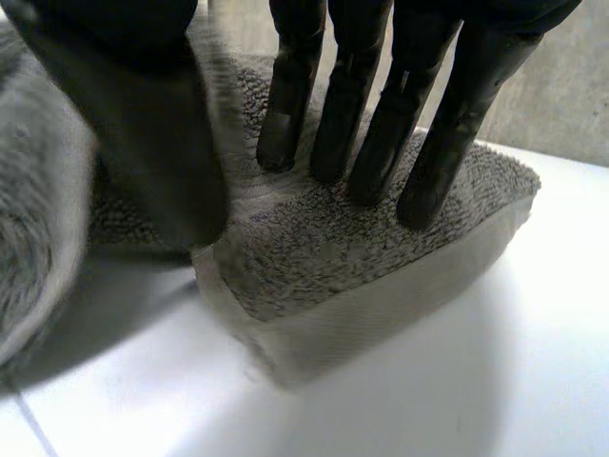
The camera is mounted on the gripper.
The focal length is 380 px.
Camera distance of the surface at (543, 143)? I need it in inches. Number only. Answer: 18.1
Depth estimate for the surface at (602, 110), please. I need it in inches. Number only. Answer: 16.4
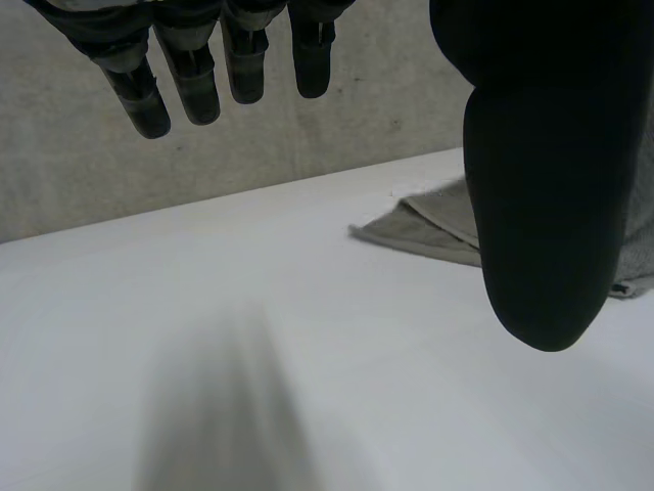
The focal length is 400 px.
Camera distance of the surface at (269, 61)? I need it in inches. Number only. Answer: 26.9
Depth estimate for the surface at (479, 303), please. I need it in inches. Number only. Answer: 14.7
